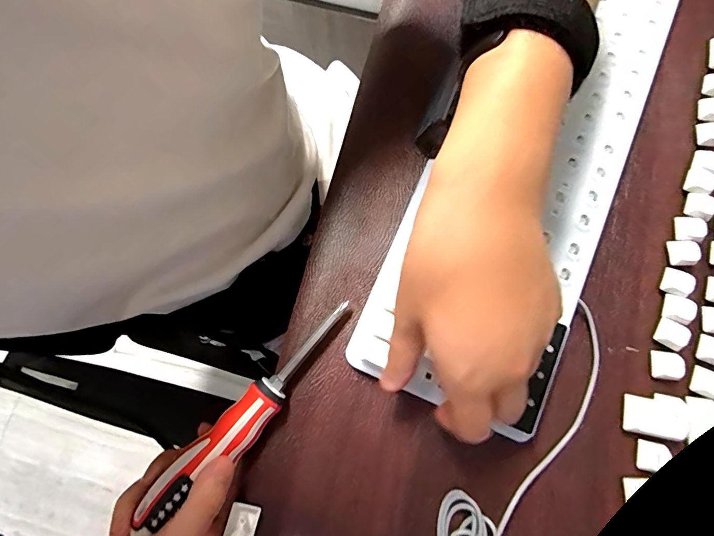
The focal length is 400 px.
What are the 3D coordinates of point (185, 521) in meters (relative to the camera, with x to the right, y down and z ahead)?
(-0.093, 0.137, 0.214)

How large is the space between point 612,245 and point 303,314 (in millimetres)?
234

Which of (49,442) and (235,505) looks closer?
(235,505)

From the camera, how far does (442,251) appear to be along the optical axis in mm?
173

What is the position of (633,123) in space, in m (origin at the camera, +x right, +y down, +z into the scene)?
(0.202, -0.105, 0.288)

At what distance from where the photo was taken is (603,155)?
0.932 ft

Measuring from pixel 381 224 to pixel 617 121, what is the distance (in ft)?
0.62

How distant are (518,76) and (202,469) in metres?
0.26

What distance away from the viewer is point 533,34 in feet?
0.55

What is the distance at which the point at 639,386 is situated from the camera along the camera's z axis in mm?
268

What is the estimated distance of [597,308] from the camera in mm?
283

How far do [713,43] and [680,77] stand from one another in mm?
36

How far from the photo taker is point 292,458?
257 mm

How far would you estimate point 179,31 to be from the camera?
0.18 metres

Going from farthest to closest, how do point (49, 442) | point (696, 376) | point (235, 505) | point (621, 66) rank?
1. point (49, 442)
2. point (621, 66)
3. point (696, 376)
4. point (235, 505)

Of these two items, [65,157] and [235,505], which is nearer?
[65,157]

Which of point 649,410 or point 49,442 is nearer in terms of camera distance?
point 649,410

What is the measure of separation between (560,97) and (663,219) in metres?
0.18

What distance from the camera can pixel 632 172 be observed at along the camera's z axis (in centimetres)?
30.3

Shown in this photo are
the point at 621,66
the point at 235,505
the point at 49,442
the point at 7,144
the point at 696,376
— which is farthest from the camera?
the point at 49,442

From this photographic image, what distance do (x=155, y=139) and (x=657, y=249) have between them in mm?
340

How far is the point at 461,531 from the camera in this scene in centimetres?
24.8

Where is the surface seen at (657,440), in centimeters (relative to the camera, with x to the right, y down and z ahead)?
(19.5, 11.2, 25.6)
